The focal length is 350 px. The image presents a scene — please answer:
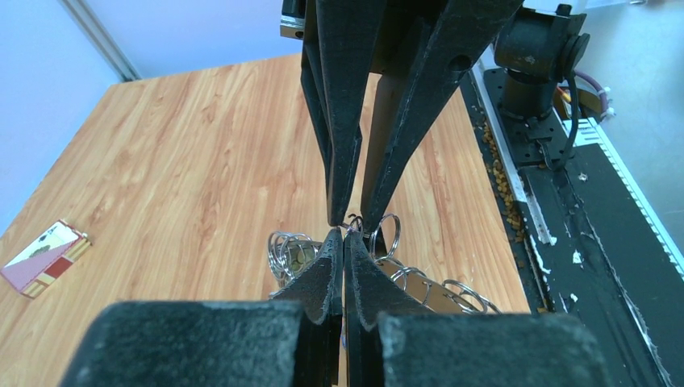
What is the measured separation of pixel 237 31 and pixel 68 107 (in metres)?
0.354

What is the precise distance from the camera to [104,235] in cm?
48.4

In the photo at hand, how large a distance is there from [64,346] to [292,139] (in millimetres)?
379

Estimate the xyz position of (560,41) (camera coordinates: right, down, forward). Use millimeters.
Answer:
(222, -163, 362)

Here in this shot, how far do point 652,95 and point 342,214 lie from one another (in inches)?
21.19

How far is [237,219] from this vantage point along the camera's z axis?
0.459m

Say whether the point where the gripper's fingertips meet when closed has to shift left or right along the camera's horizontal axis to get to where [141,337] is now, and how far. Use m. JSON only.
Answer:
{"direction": "left", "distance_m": 0.017}

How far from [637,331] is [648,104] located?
12.60 inches

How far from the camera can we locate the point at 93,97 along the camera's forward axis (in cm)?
71.3

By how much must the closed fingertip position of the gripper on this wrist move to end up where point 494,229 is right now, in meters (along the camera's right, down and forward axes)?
(0.163, 0.019, 0.236)

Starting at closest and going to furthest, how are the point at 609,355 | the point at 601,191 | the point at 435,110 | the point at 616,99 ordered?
the point at 435,110 < the point at 609,355 < the point at 601,191 < the point at 616,99

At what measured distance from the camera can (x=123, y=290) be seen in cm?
42.1

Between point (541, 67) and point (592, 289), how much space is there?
0.238 metres

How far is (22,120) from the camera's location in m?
0.570

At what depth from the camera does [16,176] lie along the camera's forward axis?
55.5 centimetres

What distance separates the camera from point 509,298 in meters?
0.338

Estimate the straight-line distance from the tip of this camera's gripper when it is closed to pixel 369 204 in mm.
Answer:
18

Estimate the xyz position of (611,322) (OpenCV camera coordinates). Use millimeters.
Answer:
(237, 113, 310)

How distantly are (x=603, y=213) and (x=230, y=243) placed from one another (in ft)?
1.407

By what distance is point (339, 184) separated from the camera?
0.458 feet

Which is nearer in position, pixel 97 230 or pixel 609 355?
pixel 609 355

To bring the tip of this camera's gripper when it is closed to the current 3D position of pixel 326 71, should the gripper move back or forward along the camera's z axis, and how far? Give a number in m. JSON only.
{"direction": "back", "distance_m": 0.038}

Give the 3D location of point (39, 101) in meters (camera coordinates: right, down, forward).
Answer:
(-0.538, -0.167, 0.601)

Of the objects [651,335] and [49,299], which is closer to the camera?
[651,335]

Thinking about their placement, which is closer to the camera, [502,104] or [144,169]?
[502,104]

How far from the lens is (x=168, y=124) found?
62.1 cm

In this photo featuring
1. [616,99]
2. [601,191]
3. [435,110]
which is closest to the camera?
[435,110]
